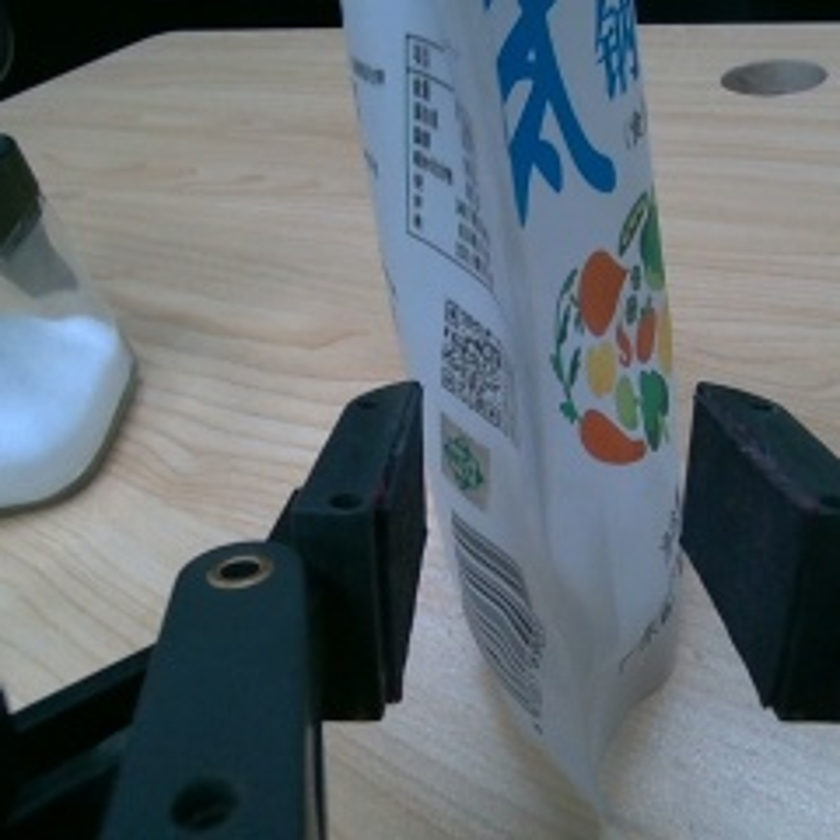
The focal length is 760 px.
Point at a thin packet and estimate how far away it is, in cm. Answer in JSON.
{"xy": [495, 78], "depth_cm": 7.5}
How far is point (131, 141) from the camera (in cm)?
44.9
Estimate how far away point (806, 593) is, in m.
0.074
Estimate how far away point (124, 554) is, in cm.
19.5
